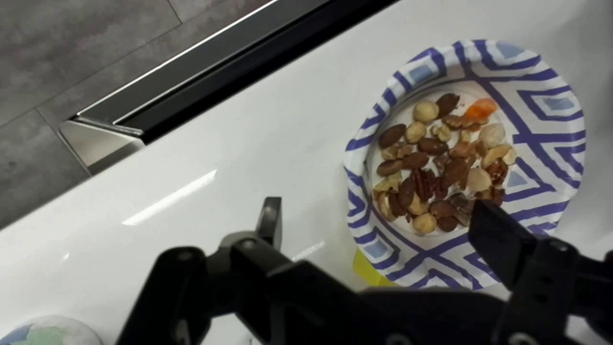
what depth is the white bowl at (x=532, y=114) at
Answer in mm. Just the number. 220
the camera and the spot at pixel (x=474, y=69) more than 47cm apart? nope
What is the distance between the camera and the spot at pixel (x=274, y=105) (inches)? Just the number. 8.4
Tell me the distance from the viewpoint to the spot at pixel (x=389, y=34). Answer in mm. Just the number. 211
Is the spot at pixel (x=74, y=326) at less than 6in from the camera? nope
